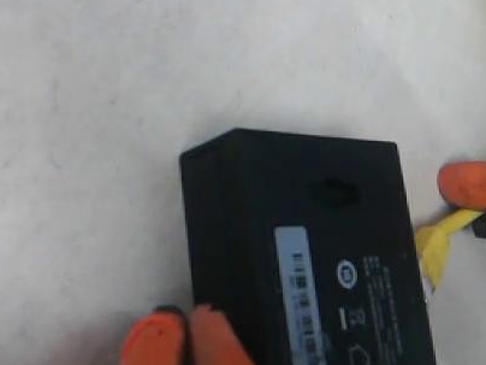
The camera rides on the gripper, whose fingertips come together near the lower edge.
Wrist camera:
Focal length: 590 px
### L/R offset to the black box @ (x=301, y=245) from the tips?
22 mm right

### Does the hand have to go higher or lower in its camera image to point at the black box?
up

